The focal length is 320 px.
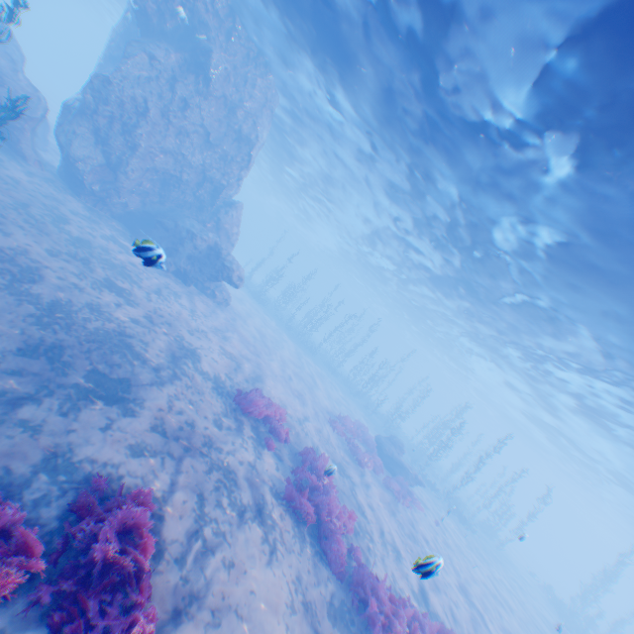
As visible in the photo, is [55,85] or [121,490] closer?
[121,490]

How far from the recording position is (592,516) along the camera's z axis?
63969 millimetres

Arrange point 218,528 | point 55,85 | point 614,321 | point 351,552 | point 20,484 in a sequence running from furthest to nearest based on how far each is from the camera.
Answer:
point 55,85 → point 614,321 → point 351,552 → point 218,528 → point 20,484

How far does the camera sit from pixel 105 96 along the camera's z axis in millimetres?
14695

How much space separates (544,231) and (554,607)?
114 feet

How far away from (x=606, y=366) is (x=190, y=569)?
20282mm

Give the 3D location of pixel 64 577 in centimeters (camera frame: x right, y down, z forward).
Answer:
(-326, 336, 410)

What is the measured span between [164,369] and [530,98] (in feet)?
42.5

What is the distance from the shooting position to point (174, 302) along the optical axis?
584 inches

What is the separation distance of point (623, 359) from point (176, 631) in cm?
1932

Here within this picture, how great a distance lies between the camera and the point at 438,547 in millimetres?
16359

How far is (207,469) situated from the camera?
756 cm

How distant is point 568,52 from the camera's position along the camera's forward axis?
721 centimetres

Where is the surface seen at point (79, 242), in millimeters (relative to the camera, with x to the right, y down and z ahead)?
(-9075, -2861, 12125)

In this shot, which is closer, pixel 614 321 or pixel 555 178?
pixel 555 178

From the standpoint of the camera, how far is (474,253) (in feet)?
57.8

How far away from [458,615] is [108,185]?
2464 cm

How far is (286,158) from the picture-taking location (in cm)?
3139

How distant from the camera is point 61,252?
34.4 ft

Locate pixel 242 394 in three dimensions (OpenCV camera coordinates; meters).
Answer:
(-2.94, 3.06, 12.47)

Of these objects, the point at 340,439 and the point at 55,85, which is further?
the point at 55,85

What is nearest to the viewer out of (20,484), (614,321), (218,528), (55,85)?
(20,484)

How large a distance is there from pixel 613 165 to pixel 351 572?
1301 cm
